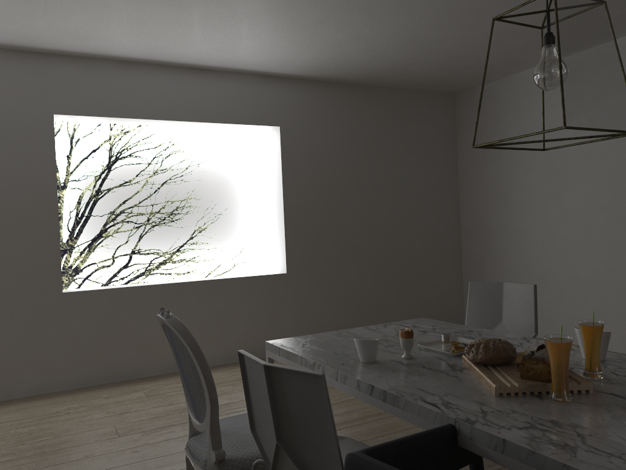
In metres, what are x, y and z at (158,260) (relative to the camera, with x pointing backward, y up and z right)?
(-4.55, -0.21, -1.30)

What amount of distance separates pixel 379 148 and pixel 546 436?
13.6 feet

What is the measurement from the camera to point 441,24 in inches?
142

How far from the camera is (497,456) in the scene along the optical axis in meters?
1.20

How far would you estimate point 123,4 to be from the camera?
10.1ft

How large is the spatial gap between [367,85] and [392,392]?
401 centimetres

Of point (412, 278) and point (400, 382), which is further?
point (412, 278)

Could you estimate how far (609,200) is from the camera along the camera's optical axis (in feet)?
13.7

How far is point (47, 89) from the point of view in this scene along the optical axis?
150 inches

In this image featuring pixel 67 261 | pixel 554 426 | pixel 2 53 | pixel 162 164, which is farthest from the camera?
pixel 162 164

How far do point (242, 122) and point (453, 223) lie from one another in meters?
2.44

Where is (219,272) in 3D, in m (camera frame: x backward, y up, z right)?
(-4.80, -0.33, -0.83)

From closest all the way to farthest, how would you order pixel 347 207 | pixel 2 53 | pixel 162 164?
pixel 2 53
pixel 162 164
pixel 347 207

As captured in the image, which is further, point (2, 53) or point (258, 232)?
point (258, 232)

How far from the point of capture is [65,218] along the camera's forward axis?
422 centimetres

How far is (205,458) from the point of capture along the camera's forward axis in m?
1.67

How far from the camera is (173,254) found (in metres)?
4.62

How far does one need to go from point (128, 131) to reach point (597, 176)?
12.4ft

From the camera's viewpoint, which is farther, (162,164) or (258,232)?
(258,232)

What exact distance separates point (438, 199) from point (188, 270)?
2.56 metres

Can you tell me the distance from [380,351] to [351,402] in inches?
52.9

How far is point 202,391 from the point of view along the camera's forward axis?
164cm

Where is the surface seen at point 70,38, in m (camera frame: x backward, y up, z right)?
(-3.56, 1.29, -1.59)
